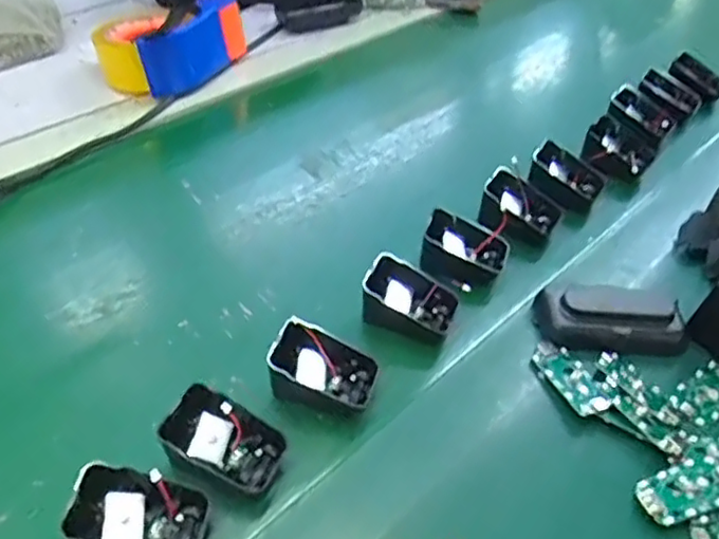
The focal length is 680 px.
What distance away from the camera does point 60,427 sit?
0.43 metres

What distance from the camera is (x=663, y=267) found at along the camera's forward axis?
0.57m

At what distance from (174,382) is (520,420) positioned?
0.23m

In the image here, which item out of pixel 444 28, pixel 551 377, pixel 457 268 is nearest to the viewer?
pixel 551 377

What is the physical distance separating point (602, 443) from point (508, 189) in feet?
0.79

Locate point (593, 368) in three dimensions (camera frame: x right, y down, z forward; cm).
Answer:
(16.3, 6.9, 46.5)

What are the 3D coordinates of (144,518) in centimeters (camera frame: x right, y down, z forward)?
(-11.7, 13.5, 37.3)

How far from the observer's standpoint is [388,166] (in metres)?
0.66

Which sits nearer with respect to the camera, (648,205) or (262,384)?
(262,384)

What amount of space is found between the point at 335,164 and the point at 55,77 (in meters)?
0.33

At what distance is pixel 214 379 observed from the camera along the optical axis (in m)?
0.46

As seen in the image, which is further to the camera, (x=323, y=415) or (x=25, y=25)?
(x=25, y=25)

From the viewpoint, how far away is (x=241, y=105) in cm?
85.4

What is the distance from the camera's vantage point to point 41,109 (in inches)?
27.60

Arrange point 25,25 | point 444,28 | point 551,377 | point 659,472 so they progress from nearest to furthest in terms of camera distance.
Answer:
point 659,472 → point 551,377 → point 25,25 → point 444,28

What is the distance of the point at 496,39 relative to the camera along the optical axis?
1184 mm

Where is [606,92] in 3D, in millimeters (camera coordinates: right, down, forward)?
(341, -244, 920)

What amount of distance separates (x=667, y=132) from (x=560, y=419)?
409 mm

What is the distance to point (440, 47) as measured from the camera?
39.81 inches

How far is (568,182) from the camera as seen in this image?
62.9cm

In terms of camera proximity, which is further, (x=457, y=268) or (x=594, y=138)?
(x=594, y=138)

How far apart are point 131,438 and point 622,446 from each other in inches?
12.17

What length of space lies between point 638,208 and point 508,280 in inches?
6.83
